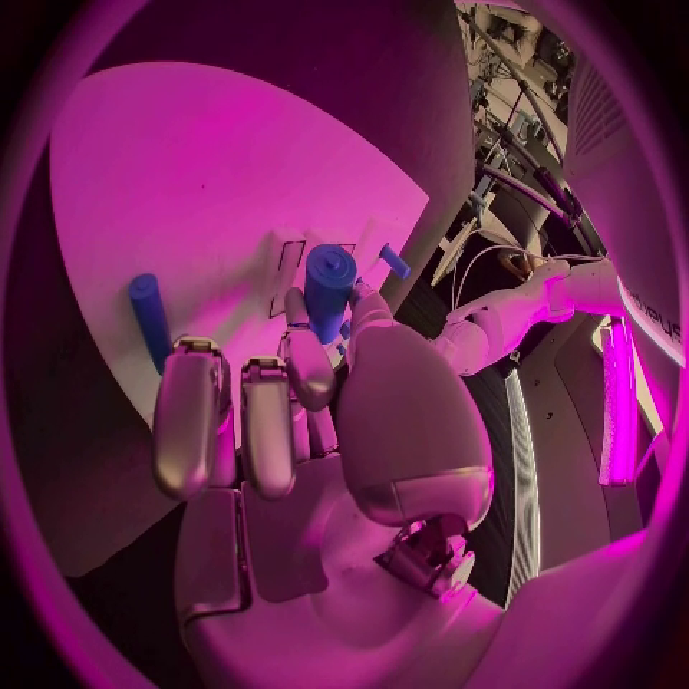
* **distance camera to the point at 339,191:** 0.126 m
* **estimated depth of the point at 514,329:** 0.306 m
* **the point at 493,383 depth from viewpoint:** 1.872 m
